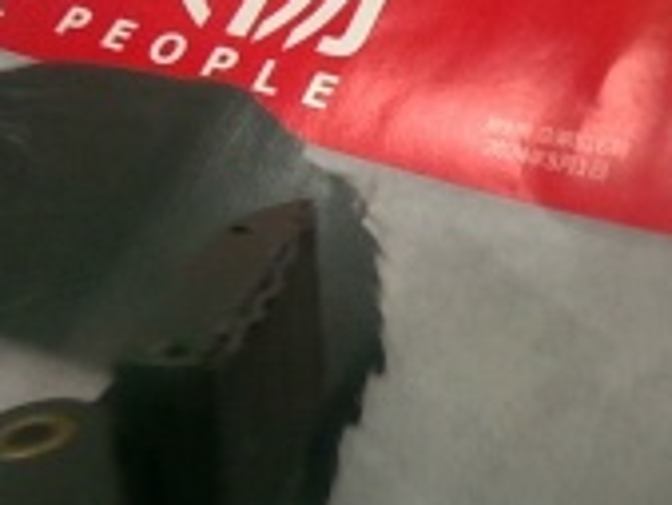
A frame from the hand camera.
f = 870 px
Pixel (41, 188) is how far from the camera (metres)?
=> Somewhere near 0.144 metres.
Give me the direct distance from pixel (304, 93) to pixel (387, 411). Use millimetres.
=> That's roughly 59 millimetres.
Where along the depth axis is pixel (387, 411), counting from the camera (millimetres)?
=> Pixel (387, 411) sits about 97 millimetres away.
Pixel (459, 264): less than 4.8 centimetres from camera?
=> no
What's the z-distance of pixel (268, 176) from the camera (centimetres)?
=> I'd estimate 12.6 centimetres.
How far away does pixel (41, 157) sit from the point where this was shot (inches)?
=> Roughly 5.8 inches.
